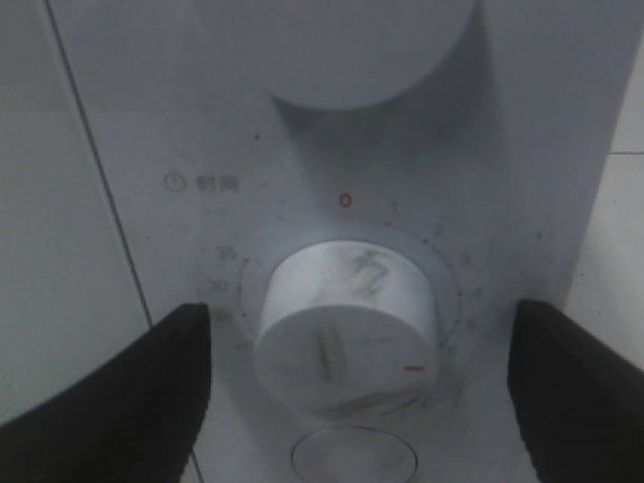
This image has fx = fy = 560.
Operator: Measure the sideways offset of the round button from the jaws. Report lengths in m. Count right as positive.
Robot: -0.001
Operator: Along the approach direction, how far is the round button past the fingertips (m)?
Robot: 0.020
